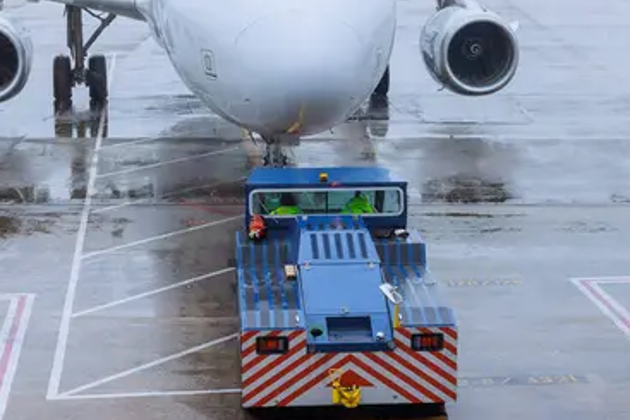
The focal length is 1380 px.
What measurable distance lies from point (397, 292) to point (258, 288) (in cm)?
148

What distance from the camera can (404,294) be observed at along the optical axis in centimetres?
1388

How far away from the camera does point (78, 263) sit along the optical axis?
720 inches

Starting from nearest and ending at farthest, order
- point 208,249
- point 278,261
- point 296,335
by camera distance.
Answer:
1. point 296,335
2. point 278,261
3. point 208,249

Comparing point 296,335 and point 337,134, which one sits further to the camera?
point 337,134

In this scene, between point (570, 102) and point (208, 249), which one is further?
point (570, 102)

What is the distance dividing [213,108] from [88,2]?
7571mm

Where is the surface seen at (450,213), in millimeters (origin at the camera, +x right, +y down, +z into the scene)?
(2047, 52, 20783)

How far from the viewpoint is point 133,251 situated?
61.8 feet

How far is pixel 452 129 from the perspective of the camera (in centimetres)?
2684

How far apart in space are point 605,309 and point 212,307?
15.4 feet

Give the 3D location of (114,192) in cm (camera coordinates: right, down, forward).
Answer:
(-319, -27, 2204)

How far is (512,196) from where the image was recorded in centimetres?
2181

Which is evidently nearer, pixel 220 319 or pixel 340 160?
pixel 220 319

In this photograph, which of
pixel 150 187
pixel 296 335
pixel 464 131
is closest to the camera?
pixel 296 335

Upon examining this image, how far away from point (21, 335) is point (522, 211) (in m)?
8.50

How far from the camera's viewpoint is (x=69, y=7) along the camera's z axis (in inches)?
1137

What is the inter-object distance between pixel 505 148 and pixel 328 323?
1286cm

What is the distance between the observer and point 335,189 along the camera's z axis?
52.4 ft

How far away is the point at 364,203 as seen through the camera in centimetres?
1607

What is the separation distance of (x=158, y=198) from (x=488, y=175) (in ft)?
18.2

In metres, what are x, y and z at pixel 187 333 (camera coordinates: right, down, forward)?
(-1.42, 1.38, 15.53)

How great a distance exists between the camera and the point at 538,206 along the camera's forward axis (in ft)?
69.5
